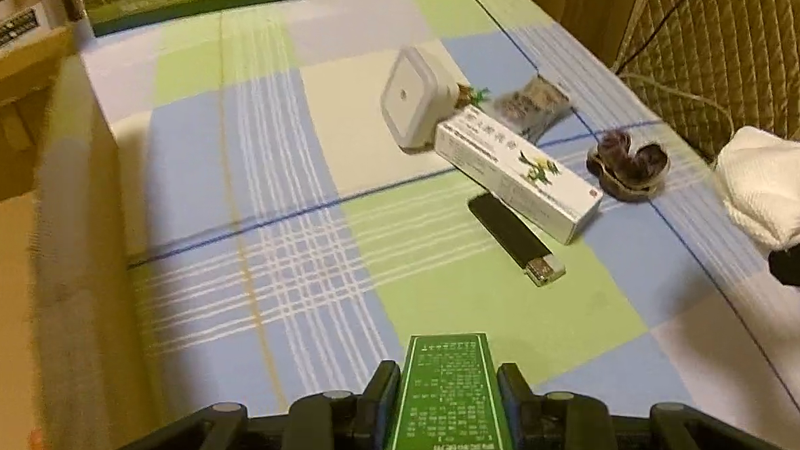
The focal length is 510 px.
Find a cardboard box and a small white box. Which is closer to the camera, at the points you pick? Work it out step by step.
Cardboard box: at (70, 369), depth: about 15.0 cm
Small white box: at (496, 157), depth: about 35.1 cm
Depths: 15.0 < 35.1
Closer: cardboard box
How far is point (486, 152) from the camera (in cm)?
35.2
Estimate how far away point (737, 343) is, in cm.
30.5
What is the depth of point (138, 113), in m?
0.390
